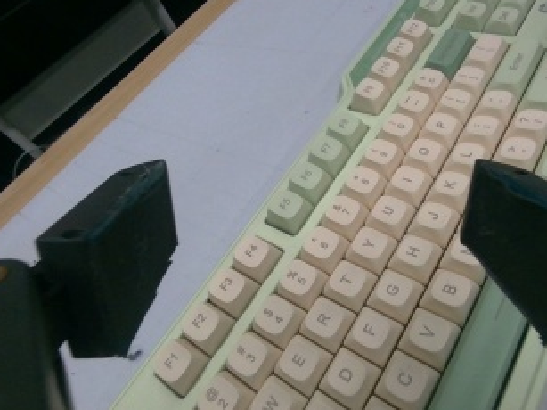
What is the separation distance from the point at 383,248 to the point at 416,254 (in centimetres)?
1.4

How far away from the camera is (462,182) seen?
0.550 feet

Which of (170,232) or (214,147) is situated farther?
(214,147)

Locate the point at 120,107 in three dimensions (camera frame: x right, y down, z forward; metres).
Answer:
(-0.162, -0.103, 0.424)

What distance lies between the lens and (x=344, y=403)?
13.5cm

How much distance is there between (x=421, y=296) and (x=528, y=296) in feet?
0.250

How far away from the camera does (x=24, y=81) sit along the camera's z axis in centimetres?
140.9

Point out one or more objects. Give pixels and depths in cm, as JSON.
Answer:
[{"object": "letter keys", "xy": [367, 254], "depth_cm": 16.4}]

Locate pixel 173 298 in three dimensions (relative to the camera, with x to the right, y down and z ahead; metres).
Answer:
(-0.058, 0.055, 0.231)

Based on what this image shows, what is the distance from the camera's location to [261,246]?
0.180m

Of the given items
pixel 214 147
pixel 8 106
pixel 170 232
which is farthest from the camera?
pixel 8 106

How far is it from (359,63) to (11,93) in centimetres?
152.2

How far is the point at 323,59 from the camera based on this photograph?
0.318 metres

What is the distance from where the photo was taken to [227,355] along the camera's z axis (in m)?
0.161

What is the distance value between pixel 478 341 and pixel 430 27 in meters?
0.200

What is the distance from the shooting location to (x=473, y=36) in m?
0.226

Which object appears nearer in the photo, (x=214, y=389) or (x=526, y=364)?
(x=526, y=364)

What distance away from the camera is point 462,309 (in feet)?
0.455
